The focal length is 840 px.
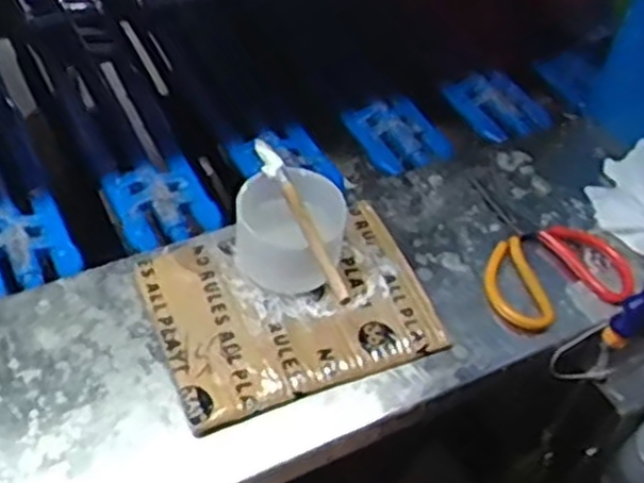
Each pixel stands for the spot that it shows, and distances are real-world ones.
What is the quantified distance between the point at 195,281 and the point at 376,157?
12.77 inches

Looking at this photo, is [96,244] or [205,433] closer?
[205,433]

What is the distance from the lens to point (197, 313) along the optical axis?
0.716m

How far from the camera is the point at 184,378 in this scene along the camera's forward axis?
2.223ft

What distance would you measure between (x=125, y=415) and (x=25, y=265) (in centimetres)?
21.5

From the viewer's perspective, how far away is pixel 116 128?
98.9cm

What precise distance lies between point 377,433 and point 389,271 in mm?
154

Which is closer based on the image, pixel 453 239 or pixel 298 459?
pixel 298 459

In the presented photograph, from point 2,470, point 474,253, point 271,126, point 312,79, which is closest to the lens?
point 2,470

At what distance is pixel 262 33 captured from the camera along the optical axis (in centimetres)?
108.5

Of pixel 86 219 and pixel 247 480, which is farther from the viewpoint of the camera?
pixel 86 219

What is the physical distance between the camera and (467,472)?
116.2cm

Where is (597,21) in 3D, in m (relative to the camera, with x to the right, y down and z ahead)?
(0.349, -0.278, 1.052)

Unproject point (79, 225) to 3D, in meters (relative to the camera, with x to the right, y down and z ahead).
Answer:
(-0.340, -0.023, 1.178)

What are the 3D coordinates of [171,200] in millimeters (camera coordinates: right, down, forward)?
(-154, -42, 863)

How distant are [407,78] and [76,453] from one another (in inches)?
39.15

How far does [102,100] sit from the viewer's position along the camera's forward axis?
102.8cm

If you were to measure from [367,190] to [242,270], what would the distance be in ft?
0.612

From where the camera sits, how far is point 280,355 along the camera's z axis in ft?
2.300

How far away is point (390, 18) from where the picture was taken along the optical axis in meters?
1.421

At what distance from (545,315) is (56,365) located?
0.429m

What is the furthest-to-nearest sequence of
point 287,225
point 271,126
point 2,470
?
point 271,126 → point 287,225 → point 2,470

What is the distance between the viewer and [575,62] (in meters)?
1.109
